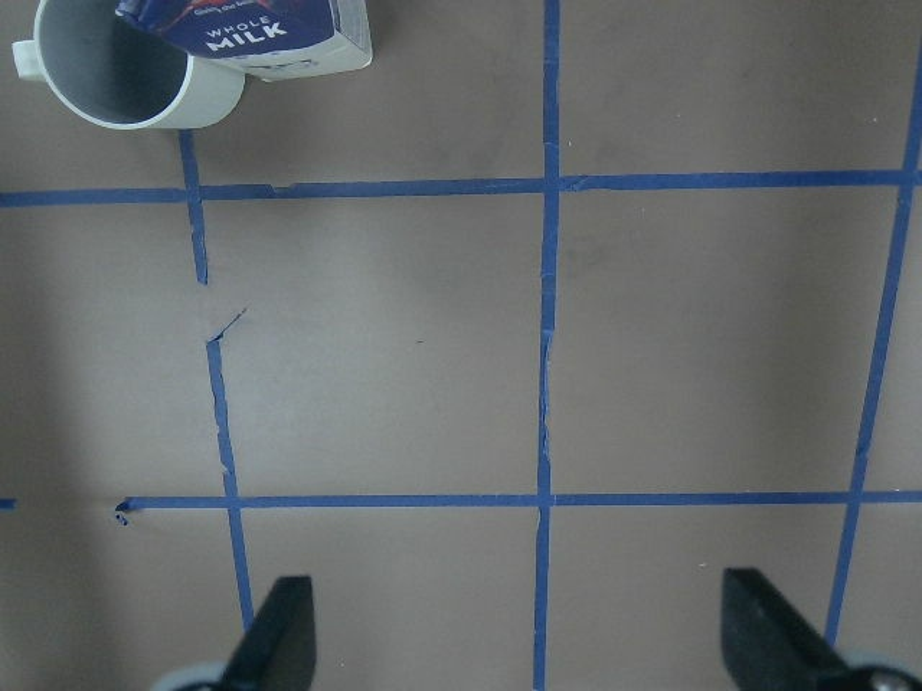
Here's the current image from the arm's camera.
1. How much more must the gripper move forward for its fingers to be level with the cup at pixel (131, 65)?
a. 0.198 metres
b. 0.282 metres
b.
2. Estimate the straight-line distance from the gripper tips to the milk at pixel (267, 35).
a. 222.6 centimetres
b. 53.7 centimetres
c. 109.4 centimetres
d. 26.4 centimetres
d.
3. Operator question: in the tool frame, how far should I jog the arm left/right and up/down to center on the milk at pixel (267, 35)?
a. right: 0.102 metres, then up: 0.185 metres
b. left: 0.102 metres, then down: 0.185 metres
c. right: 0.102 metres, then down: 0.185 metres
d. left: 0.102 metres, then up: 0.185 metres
d.
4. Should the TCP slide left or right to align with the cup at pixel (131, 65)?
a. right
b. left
b.
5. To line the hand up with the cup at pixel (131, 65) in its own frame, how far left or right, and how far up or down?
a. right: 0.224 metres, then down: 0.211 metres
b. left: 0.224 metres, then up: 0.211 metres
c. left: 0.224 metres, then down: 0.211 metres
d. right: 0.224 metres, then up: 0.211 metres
b.
